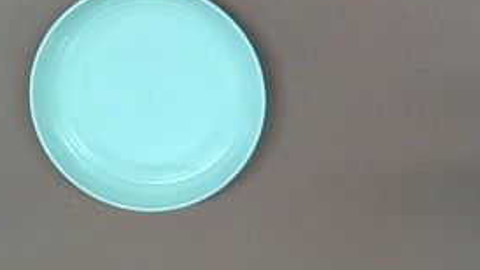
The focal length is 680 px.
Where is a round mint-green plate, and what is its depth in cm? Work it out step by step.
Pixel: (146, 92)
Edges: (30, 97), (265, 97)
Size in pixels = 265 - 30 = 235 px
Physical size ≈ 19.8 cm
Distance from the camera = focal length · physical size / size in pixels = 680 · 19.8 / 235 = 57.3 cm
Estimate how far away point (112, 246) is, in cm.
62.5
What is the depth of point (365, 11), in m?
0.58
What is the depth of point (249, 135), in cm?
58.0
